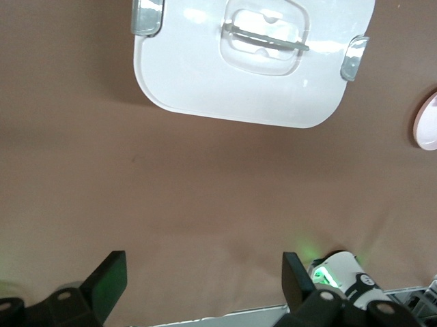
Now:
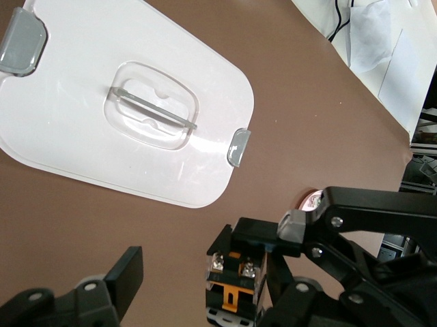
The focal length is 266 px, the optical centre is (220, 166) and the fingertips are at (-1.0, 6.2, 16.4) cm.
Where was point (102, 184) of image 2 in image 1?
[226, 117]
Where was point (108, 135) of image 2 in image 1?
[226, 73]
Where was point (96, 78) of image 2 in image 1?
[210, 19]
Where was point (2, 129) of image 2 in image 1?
[149, 85]
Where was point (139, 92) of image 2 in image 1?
[249, 22]
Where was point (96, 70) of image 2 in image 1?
[208, 10]
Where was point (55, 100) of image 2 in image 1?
[181, 51]
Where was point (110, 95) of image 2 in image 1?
[223, 32]
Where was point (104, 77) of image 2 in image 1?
[216, 16]
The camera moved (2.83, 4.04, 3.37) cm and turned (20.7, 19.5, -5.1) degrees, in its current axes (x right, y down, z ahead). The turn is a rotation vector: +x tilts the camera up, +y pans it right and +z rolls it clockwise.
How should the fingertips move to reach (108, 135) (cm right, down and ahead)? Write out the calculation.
In image 1: (226, 73)
Lens distortion: small
Corrected for the turn = (226, 73) rotated by (-20.7, -19.5, 5.1) degrees = (138, 168)
Parallax in y = 168 - 135 = 33 px
Pixels from centre = 168 - 166 = 2 px
Depth = (focal length · move down - pixels from centre · move ahead) / parallax = (266 · 4.04 - 2 · 3.37) / 33 = (1074.64 - 6.74) / 33 = 1067.9 / 33 = 32.4 cm
Right of the camera ≈ -13.8 cm
Down from the camera ≈ -3.7 cm
From the fingertips = (right, down, depth) - fingertips = (-13.8, -3.7, 32.4) - (-1.0, 6.2, 16.4) = (-12.8, -9.9, 16.0) cm
Would closing now pinch that exact spot? no
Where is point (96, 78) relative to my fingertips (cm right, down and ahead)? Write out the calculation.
In image 1: (210, 19)
Lens distortion: small
Corrected for the turn = (210, 19) rotated by (-20.7, -19.5, 5.1) degrees = (129, 119)
Parallax in y = 119 - 78 = 41 px
Pixels from centre = 119 - 166 = -47 px
Depth = (focal length · move down - pixels from centre · move ahead) / parallax = (266 · 4.04 - (-47) · 3.37) / 41 = (1074.64 - (-158.39)) / 41 = 1233.03 / 41 = 30.1 cm
Right of the camera ≈ -14.2 cm
Down from the camera ≈ -10.0 cm
From the fingertips = (right, down, depth) - fingertips = (-14.2, -10.0, 30.1) - (-1.0, 6.2, 16.4) = (-13.2, -16.2, 13.7) cm
Would closing now pinch that exact spot? no
